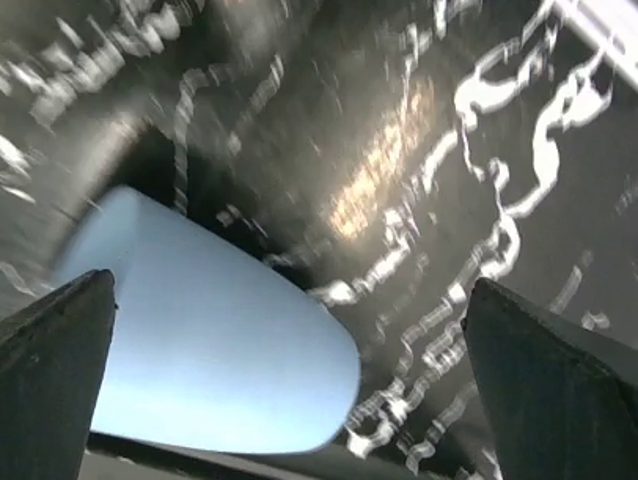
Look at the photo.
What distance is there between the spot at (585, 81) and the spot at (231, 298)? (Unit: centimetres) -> Looks like 16.9 cm.
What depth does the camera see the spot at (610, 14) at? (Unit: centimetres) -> About 24.1 cm from the camera.
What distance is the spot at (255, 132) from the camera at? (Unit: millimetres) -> Maybe 229 mm.
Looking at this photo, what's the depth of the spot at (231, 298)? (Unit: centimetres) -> Depth: 19.6 cm.
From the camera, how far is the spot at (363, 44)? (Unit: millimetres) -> Looks like 223 mm.
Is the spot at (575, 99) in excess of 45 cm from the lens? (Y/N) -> N.
